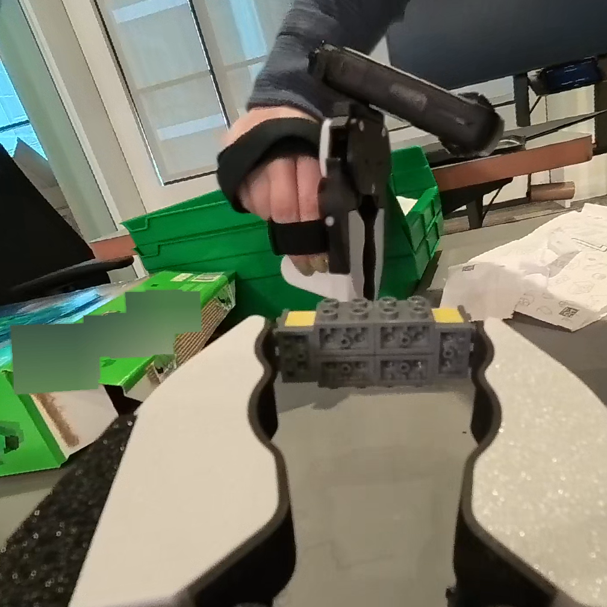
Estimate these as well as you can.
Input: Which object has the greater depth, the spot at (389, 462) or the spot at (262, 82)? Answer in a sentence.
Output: Of the spot at (389, 462) and the spot at (262, 82), the one sitting further away is the spot at (262, 82).
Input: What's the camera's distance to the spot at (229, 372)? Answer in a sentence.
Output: The distance between the lens and the spot at (229, 372) is 4.1 inches.
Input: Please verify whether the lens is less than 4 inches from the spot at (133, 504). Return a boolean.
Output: True
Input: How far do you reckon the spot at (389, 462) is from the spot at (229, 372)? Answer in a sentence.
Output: Going straight from the spot at (389, 462) to the spot at (229, 372) covers 6.7 inches.
